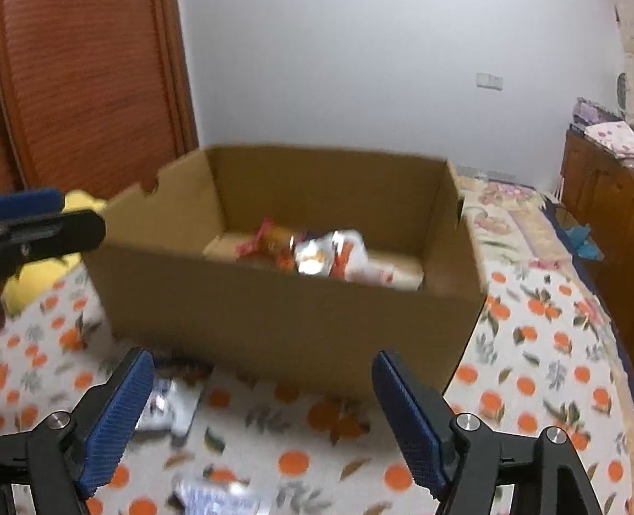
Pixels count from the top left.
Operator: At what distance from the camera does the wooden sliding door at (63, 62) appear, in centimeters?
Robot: The camera is 62.2 cm from the wooden sliding door at (63, 62).
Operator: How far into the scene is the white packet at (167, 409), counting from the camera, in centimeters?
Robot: Estimated at 20.8 cm.
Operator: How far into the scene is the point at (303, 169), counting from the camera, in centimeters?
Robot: Around 40.0 cm.
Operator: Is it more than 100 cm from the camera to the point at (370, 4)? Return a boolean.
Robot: True
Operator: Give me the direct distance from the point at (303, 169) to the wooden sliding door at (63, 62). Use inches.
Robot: That's roughly 32.6 in.
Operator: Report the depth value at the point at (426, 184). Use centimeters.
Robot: 36.8 cm from the camera.
